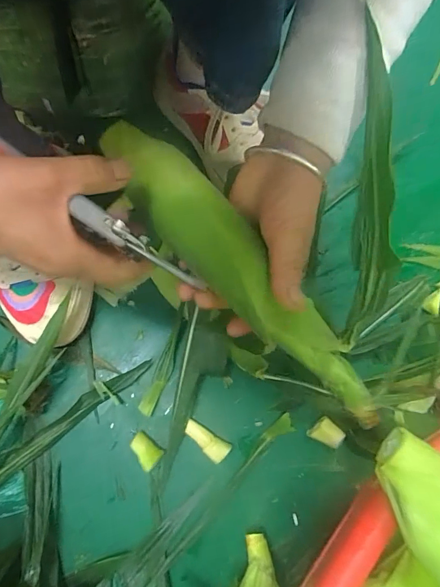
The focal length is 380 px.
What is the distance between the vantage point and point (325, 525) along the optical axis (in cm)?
40.4

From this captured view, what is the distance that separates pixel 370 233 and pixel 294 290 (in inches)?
3.28

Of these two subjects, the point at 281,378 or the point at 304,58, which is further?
the point at 281,378

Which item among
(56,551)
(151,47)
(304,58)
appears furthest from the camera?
(151,47)

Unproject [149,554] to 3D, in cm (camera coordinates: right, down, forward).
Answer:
(-7.5, 27.9, 37.9)

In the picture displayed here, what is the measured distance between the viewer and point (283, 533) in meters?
0.398

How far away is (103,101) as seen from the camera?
0.486 m

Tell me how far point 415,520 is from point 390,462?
1.16 inches

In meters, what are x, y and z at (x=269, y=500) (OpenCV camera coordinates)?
(0.054, 0.230, 0.403)

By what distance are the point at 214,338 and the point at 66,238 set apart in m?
0.216

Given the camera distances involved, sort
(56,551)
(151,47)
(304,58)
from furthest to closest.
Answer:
(151,47) > (56,551) > (304,58)

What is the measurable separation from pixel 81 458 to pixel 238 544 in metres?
0.196

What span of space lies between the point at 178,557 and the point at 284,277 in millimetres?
337

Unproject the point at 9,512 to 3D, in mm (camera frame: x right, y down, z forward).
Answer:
(-224, 234, 375)

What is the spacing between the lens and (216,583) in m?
0.381

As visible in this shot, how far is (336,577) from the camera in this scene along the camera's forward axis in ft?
0.717

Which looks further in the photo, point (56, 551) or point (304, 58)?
point (56, 551)

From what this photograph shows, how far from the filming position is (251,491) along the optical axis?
405 millimetres

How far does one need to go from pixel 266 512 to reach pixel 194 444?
0.107 meters

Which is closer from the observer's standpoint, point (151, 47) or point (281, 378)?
point (281, 378)

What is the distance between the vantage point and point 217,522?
396mm

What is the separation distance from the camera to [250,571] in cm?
34.7

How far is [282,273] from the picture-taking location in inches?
9.61
